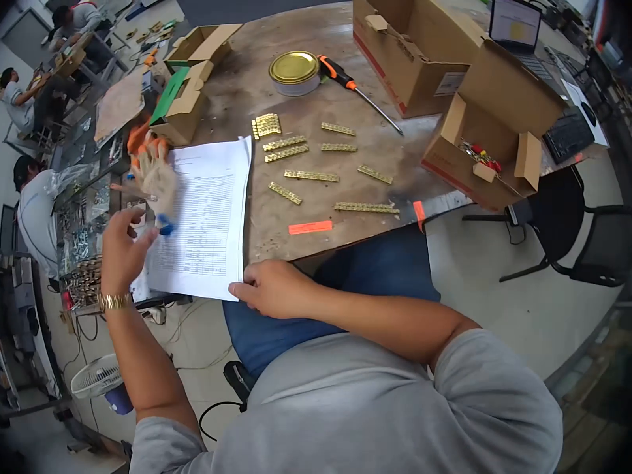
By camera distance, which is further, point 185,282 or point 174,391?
point 185,282

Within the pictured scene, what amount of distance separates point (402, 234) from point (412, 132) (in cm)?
23.0

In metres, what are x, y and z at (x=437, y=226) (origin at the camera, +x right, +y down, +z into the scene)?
(0.516, -0.042, 0.949)

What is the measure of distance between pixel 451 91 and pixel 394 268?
38.7 cm

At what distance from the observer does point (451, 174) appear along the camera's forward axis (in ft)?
1.202

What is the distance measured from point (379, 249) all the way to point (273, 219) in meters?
0.256

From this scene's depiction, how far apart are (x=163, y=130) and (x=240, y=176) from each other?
21.4 cm

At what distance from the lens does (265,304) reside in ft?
1.036

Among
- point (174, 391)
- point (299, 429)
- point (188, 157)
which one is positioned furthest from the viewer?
point (188, 157)

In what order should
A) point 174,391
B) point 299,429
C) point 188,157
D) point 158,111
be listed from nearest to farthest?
1. point 299,429
2. point 174,391
3. point 158,111
4. point 188,157

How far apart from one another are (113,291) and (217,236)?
205 millimetres

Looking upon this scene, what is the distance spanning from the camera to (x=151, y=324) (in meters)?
1.012

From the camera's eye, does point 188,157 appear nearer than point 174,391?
No

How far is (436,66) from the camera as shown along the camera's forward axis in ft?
0.869

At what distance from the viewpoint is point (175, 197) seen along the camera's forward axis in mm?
421

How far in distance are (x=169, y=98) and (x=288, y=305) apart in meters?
0.420

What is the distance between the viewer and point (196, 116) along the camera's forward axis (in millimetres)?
454

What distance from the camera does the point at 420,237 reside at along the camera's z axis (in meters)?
0.556

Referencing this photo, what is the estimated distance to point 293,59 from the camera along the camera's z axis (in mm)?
402

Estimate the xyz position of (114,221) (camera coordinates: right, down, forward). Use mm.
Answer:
(-317, -22, 286)

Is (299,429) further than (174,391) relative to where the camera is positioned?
No

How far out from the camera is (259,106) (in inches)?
17.57

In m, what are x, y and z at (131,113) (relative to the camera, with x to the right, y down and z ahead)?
(-0.430, -0.284, 0.391)
